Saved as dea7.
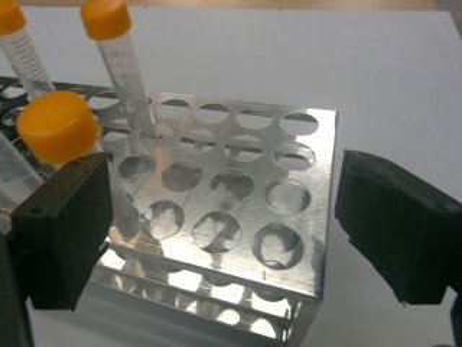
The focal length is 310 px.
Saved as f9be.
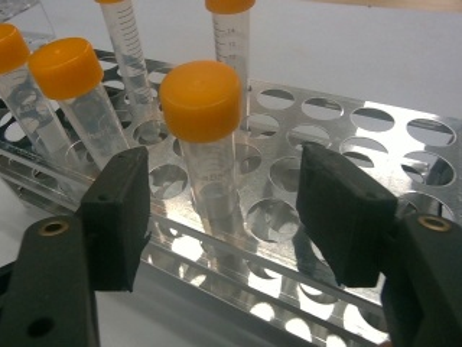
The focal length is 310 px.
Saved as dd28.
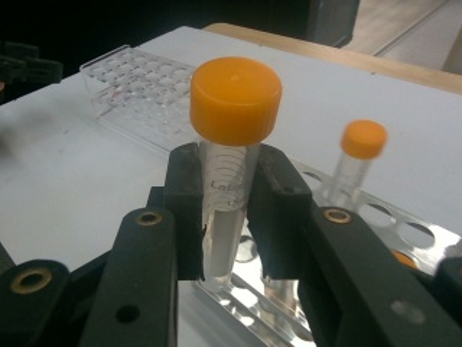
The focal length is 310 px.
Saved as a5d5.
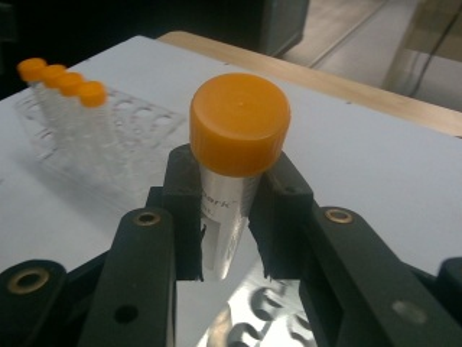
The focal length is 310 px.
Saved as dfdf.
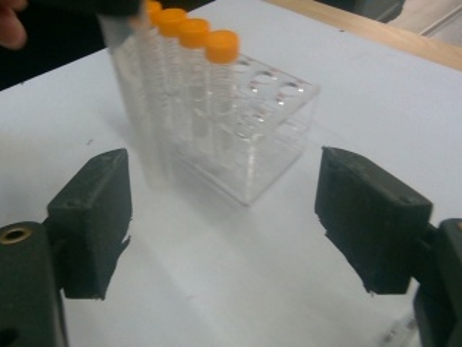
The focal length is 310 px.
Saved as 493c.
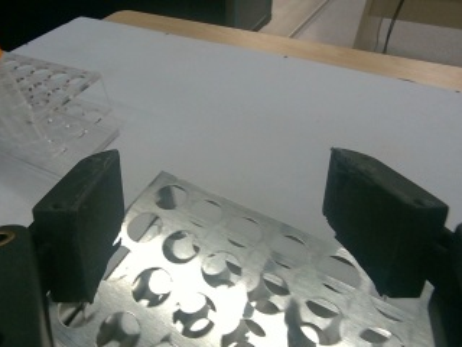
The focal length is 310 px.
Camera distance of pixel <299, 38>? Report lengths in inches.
82.0
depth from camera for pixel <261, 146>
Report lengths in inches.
12.4
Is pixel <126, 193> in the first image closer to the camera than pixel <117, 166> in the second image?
No.
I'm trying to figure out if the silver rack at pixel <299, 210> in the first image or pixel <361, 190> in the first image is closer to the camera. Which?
pixel <361, 190> in the first image
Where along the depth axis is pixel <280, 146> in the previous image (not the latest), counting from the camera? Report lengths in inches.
11.0
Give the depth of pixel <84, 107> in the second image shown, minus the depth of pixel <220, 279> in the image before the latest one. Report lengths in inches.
-4.5
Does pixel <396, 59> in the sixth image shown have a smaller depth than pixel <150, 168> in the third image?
No.
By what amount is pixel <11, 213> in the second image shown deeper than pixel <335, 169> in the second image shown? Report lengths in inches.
5.0
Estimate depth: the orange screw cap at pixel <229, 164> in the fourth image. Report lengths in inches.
3.0
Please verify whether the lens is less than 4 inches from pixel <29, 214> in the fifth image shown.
No.
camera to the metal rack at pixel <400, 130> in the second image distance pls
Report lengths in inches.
5.7
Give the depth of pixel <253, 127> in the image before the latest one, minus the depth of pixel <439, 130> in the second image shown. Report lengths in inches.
2.3
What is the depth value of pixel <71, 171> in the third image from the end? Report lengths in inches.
12.9
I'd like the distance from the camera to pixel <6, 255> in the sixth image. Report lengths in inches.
2.2
